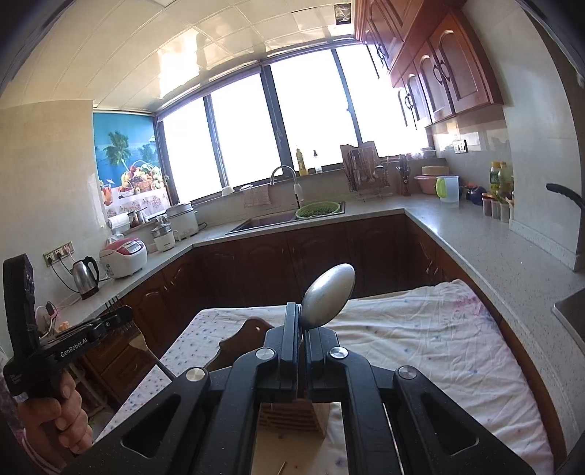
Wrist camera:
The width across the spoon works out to 2cm.
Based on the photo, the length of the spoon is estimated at 4cm.
